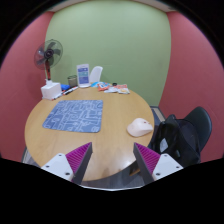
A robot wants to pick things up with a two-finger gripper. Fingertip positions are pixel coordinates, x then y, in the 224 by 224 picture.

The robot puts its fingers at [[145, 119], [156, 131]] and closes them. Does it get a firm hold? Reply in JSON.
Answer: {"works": false, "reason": "slips"}

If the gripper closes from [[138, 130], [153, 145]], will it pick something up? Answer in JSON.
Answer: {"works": false, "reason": "finger_hits_object"}

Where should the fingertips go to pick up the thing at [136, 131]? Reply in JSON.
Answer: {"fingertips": [[130, 122], [144, 135]]}

